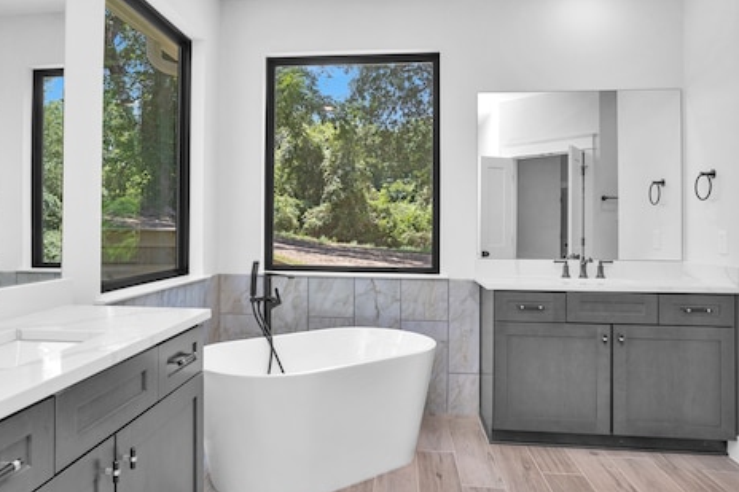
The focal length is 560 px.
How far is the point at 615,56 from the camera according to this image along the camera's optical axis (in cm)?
360

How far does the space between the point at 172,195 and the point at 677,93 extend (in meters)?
3.18

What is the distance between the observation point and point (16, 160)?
179 cm

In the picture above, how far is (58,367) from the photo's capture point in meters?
1.15

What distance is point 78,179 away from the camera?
2143 mm

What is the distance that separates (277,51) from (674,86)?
2.52m

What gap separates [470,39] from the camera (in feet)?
11.9

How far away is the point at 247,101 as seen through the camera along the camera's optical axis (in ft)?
12.2

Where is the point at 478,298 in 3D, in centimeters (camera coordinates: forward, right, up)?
(365, 69, -33)

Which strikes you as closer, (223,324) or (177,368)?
(177,368)

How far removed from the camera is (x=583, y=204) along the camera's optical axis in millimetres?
3631

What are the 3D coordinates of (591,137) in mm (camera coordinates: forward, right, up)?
(3628, 1394, 685)

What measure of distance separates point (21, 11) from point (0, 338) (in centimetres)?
106

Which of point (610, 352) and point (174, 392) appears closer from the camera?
point (174, 392)

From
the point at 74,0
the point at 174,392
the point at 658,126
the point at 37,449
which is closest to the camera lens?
the point at 37,449

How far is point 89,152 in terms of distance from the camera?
2.22m

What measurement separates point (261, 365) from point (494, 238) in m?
1.66

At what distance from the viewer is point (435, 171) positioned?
3.73 metres

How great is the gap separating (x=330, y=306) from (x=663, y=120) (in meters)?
2.39

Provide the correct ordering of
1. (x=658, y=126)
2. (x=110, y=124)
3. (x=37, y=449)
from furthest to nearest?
(x=658, y=126)
(x=110, y=124)
(x=37, y=449)

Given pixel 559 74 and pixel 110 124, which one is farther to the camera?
pixel 559 74

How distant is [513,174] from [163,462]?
108 inches

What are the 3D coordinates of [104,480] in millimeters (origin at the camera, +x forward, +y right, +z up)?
(1309, -631, -556)
